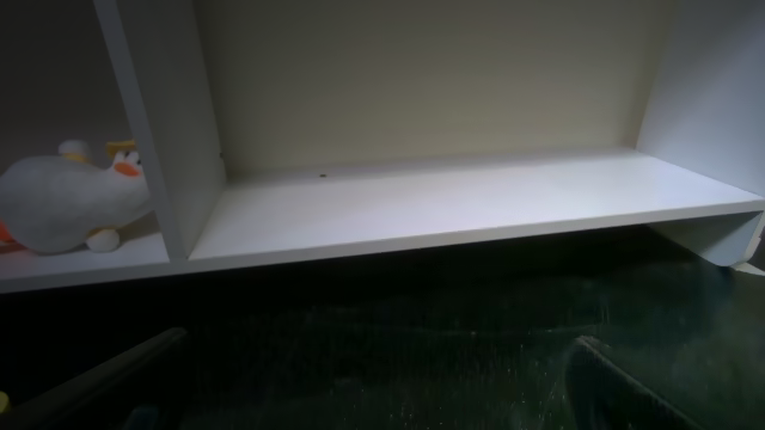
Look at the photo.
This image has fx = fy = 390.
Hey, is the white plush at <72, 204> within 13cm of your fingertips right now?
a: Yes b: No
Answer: b
